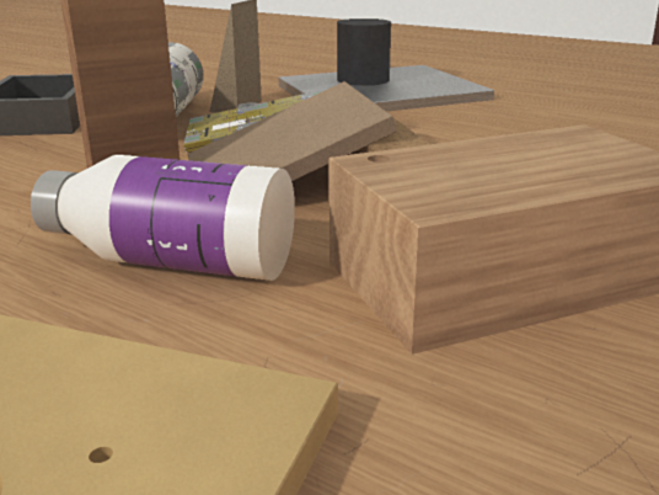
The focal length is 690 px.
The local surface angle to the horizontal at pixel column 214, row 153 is 21 degrees.
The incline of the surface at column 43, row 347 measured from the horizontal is 0 degrees.
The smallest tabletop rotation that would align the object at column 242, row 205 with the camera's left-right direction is 15 degrees.
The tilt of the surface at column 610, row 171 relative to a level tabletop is 0 degrees.
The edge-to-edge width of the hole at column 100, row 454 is 0.7 cm.
